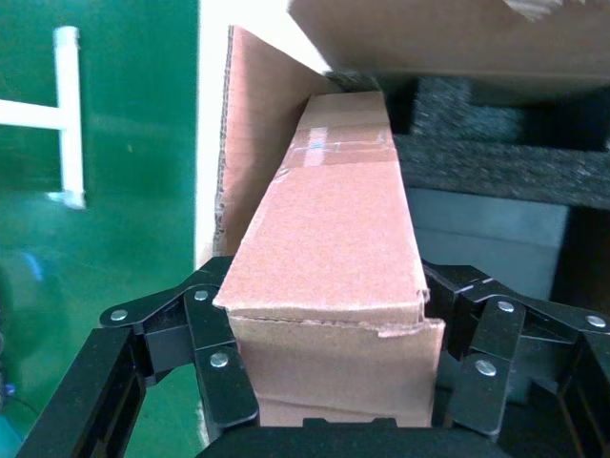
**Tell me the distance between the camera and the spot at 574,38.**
approximately 0.25 metres

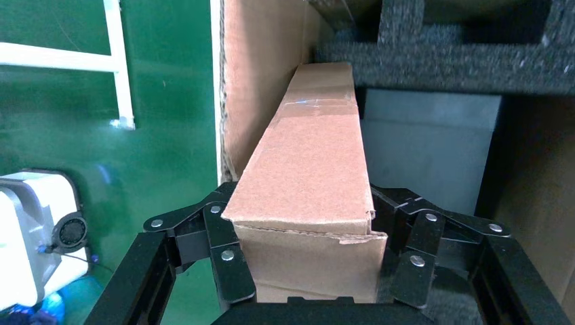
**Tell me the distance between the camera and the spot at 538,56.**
approximately 0.26 metres

